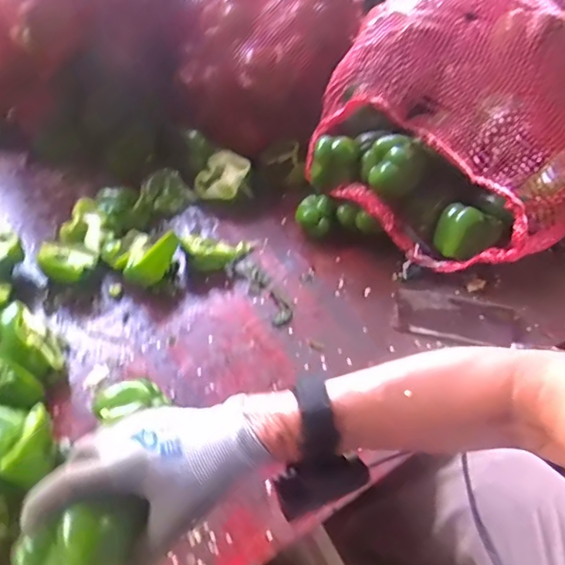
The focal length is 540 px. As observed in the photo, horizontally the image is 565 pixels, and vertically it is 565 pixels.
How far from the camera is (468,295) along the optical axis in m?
0.791

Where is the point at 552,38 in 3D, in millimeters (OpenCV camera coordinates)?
(394, -353, 829)

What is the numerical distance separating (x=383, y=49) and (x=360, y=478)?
2.095 feet

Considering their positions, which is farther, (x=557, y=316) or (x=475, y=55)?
(x=557, y=316)

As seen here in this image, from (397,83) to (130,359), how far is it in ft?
1.758

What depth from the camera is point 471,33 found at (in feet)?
2.658

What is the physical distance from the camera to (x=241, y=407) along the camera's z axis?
0.392 metres

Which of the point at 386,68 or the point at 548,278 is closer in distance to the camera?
the point at 386,68

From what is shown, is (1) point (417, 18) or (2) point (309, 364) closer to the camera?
(2) point (309, 364)

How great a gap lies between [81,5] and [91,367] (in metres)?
0.543

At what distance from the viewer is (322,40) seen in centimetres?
97.7

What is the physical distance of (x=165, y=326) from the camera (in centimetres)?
71.2

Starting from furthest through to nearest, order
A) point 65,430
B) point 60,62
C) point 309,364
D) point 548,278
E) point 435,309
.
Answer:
point 548,278 → point 60,62 → point 435,309 → point 309,364 → point 65,430

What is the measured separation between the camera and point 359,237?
0.828 meters

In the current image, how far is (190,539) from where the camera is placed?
517 mm

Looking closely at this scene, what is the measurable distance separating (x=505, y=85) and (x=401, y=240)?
0.850 feet

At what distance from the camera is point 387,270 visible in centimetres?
81.1

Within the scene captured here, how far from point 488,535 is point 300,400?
291 millimetres

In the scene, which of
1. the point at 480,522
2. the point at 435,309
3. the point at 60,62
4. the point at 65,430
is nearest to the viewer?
the point at 480,522

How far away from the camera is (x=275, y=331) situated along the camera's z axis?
28.14 inches

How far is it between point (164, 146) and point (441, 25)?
0.466 meters

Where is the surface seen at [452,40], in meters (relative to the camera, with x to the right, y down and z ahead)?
(0.243, -0.343, 0.808)

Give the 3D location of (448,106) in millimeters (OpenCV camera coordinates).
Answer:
(238, -252, 807)
